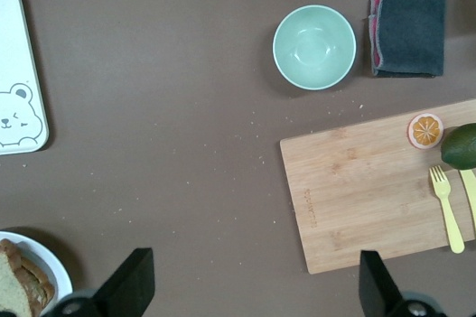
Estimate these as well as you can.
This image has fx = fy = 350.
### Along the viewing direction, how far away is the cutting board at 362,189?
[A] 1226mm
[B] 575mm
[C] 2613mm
[B] 575mm

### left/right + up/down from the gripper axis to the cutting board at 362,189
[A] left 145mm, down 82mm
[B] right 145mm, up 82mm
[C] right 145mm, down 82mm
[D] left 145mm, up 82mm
[C] right 145mm, down 82mm

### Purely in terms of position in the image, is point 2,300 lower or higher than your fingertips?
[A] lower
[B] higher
[A] lower

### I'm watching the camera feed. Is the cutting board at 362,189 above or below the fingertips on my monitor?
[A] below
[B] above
[B] above

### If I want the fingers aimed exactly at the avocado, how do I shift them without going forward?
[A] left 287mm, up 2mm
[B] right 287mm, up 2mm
[B] right 287mm, up 2mm

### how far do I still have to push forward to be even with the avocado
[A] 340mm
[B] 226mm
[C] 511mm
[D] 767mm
[A] 340mm

